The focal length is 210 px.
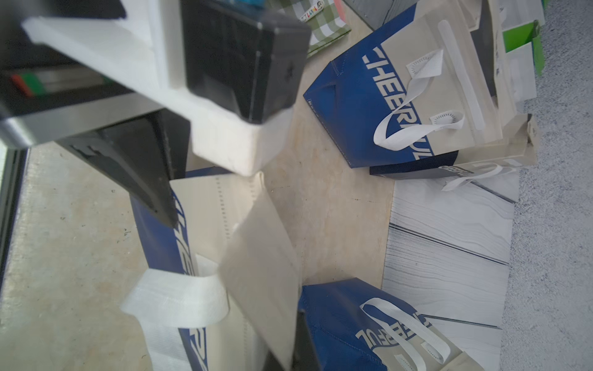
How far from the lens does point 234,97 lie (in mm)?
63

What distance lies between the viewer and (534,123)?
1.083ft

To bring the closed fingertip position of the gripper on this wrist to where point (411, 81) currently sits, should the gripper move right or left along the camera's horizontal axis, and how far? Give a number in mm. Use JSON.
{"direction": "right", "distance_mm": 157}

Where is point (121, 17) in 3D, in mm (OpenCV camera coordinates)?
(-70, -69, 85)

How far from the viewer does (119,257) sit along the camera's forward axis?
269 mm

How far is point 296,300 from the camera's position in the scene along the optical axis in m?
0.085

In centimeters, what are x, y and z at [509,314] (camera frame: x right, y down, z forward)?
(42.9, 21.4, 40.8)

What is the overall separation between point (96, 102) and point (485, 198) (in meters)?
0.614

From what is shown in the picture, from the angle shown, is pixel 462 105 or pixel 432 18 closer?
pixel 432 18

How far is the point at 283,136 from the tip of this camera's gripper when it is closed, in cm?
7.4

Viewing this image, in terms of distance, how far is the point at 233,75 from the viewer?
0.060 meters

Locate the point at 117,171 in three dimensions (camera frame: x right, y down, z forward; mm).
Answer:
(-106, -15, 126)

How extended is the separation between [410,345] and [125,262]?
41.8cm

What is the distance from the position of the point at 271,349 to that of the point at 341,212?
1.408 ft

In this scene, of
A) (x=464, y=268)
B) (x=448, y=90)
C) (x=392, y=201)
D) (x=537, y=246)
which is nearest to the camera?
(x=448, y=90)

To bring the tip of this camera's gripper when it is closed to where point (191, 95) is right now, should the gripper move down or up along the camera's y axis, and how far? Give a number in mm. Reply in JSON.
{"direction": "up", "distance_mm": 82}

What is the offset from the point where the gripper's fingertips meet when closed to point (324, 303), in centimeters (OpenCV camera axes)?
(5.7, 12.6, 27.7)

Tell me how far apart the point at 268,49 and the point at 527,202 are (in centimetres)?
58.6

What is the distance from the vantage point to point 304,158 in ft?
1.369

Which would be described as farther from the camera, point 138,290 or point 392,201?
point 392,201

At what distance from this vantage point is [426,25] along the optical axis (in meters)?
0.231

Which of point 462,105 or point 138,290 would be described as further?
point 462,105

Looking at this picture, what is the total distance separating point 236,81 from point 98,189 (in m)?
0.296

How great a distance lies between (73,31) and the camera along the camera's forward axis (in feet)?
0.234

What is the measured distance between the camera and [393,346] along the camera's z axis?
0.299 meters

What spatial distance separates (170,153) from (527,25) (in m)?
0.516

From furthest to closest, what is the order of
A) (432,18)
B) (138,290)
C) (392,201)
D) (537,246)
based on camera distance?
(392,201) → (537,246) → (432,18) → (138,290)
